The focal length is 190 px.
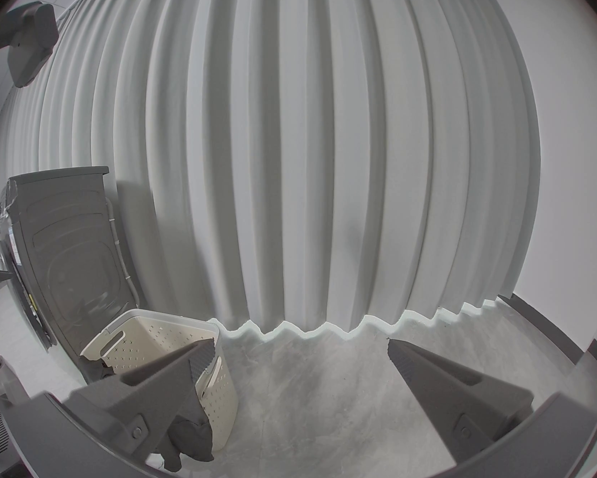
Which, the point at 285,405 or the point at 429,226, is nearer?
the point at 285,405

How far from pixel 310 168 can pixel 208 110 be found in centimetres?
42.7

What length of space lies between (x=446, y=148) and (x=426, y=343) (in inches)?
34.60

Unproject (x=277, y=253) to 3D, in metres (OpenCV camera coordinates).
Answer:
(-0.085, 0.058, 0.760)

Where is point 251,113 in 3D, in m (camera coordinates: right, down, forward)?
(-0.157, -0.425, 0.556)

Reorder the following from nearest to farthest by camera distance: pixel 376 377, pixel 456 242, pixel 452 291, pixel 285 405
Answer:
pixel 285 405, pixel 376 377, pixel 456 242, pixel 452 291

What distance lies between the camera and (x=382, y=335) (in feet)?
2.585

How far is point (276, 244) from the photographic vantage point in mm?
745

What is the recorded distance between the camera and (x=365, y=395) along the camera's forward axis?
1.681ft

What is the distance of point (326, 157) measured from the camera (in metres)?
0.646

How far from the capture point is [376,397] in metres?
0.498

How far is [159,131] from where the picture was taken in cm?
57.1

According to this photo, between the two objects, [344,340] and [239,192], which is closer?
[239,192]

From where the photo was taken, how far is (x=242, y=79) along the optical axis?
535 millimetres

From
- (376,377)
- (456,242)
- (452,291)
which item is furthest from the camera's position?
(452,291)

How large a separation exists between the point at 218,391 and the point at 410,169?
0.942 meters

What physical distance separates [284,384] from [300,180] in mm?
750

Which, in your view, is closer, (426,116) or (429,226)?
(426,116)

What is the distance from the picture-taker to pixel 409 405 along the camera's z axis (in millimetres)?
442

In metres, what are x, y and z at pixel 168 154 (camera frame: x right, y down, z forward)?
(-0.518, -0.343, 0.620)

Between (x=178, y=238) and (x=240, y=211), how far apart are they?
1.005 feet

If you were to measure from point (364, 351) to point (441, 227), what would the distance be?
0.647 metres

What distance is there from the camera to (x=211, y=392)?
319 millimetres
